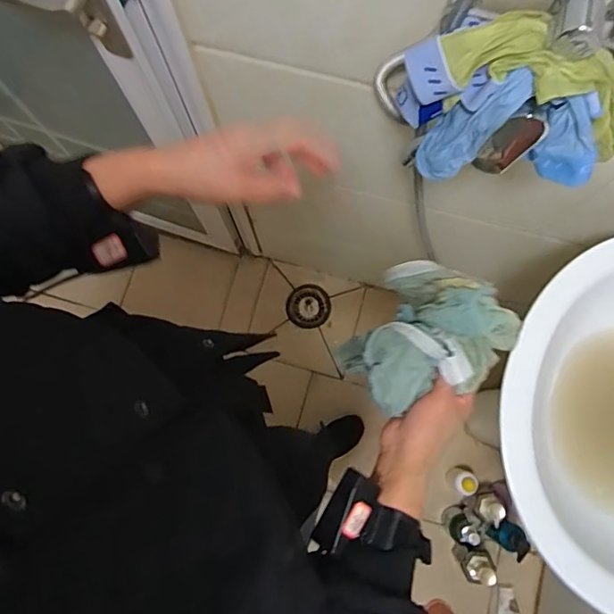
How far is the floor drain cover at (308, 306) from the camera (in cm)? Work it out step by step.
Opposite edges: (285, 306), (331, 306)
Actual size ≈ 14.6 cm
Size in pixels = 331 - 285 = 46 px
Focal length ≈ 510 px
Depth = focal length · actual size / size in pixels = 510 · 14.6 / 46 = 161.9 cm
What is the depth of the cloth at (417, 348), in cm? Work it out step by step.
Opposite edges: (490, 284), (383, 413)
Actual size ≈ 16.5 cm
Size in pixels = √((490 - 383)² + (413 - 284)²) = 168 px
Depth = focal length · actual size / size in pixels = 510 · 16.5 / 168 = 50.1 cm
